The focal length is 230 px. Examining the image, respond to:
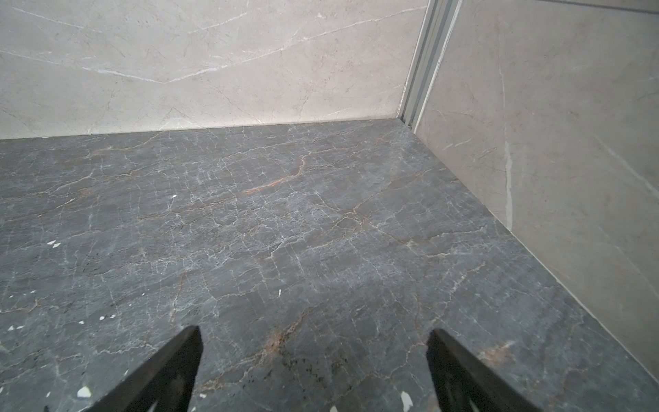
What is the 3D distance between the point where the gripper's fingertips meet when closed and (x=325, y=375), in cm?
9.4

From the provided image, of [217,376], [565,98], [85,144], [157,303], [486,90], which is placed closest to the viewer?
[217,376]

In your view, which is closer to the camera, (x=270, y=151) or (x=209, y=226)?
(x=209, y=226)

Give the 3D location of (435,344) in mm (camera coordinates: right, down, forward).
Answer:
(47, 52, 93)

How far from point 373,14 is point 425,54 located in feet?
0.366

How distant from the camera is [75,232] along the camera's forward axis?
0.800 feet

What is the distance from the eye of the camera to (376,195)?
301mm

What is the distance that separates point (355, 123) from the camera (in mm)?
452

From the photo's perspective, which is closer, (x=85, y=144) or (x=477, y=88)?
(x=477, y=88)

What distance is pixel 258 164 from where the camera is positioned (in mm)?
343

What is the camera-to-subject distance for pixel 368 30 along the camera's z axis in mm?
379

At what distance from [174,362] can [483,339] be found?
217 millimetres

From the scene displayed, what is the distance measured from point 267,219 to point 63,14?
0.374 metres

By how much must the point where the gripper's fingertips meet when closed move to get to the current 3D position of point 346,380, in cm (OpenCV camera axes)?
(2.0, 6.4, 6.8)

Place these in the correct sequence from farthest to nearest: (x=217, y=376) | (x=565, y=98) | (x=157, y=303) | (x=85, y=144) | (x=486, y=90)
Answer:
(x=85, y=144), (x=486, y=90), (x=565, y=98), (x=157, y=303), (x=217, y=376)

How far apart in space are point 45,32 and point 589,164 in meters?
0.670

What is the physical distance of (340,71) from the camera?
408 mm

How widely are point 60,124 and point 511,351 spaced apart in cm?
64.2

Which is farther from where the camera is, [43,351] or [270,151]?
[270,151]

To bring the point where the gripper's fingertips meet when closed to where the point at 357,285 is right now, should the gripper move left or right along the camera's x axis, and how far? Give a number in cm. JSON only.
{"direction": "right", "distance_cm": 3.6}

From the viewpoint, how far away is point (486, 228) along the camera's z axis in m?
0.269

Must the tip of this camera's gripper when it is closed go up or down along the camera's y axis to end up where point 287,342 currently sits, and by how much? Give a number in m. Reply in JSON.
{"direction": "down", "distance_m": 0.047}

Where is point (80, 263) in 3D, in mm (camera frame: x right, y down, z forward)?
(-224, 51, 219)

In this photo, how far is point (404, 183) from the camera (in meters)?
0.322

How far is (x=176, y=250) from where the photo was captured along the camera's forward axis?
0.234m

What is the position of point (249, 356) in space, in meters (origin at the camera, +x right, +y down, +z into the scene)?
(-0.051, 0.104, 0.172)

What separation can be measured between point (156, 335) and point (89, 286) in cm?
8.5
